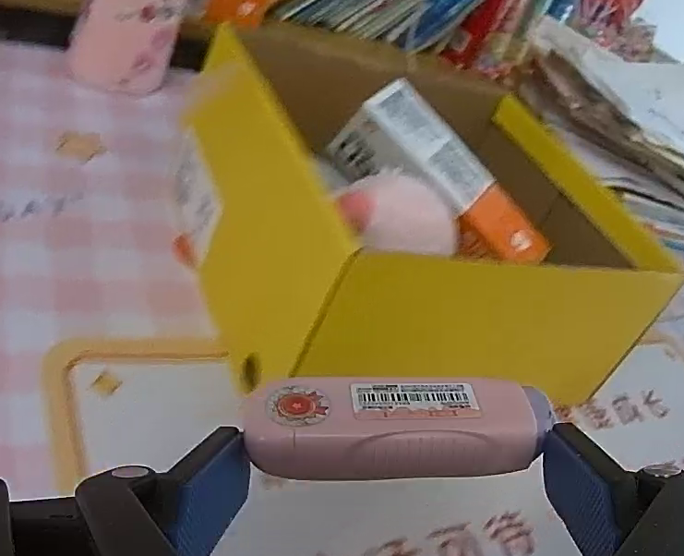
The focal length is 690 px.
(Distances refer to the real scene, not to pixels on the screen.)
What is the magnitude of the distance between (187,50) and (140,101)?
0.125m

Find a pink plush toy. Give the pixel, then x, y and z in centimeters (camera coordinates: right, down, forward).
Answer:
(404, 212), at (3.0, -3.1, 32.6)

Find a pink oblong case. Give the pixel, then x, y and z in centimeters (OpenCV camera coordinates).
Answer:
[395, 431], at (1.1, 3.2, 14.2)

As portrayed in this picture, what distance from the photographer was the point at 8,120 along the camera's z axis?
1.406 ft

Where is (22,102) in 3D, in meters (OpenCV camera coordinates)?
(-0.234, -0.126, 0.453)

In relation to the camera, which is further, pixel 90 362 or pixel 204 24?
pixel 204 24

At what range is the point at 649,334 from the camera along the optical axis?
554 millimetres

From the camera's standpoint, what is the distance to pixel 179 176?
0.425 m

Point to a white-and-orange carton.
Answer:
(437, 175)

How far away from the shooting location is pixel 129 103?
511mm

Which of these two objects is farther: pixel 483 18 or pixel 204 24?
pixel 483 18

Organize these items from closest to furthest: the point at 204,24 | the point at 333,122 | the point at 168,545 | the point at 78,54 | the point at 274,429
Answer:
the point at 168,545 → the point at 274,429 → the point at 333,122 → the point at 78,54 → the point at 204,24

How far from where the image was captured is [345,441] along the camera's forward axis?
141mm

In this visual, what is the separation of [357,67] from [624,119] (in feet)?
1.085

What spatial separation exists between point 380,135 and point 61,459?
25.3 centimetres

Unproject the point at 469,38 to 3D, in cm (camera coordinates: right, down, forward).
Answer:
(15.1, -29.0, 79.0)

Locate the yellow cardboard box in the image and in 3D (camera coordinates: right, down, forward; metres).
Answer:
[474, 314], at (0.059, 0.016, 0.303)

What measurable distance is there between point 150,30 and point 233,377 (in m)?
0.294

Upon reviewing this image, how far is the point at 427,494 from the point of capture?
12.91 inches

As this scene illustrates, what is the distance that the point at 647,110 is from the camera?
736 millimetres

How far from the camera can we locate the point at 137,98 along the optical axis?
518 mm
